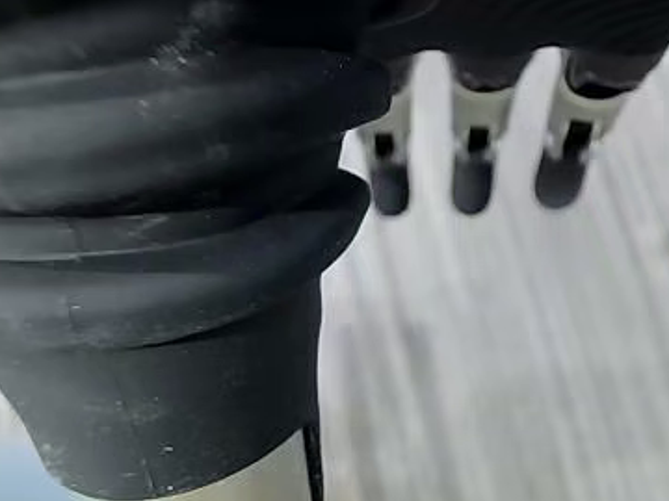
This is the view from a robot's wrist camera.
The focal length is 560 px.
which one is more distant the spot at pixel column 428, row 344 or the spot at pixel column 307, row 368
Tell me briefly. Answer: The spot at pixel column 428, row 344 is further away.
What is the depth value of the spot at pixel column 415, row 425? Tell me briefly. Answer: It's roughly 66.1 cm from the lens.
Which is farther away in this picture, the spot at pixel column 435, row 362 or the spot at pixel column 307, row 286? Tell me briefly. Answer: I think the spot at pixel column 435, row 362.
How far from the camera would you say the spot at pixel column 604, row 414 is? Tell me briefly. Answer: Depth: 54.0 cm.
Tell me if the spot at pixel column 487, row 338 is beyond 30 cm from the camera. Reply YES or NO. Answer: YES.
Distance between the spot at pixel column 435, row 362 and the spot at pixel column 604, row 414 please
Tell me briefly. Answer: Just about 19.3 cm.
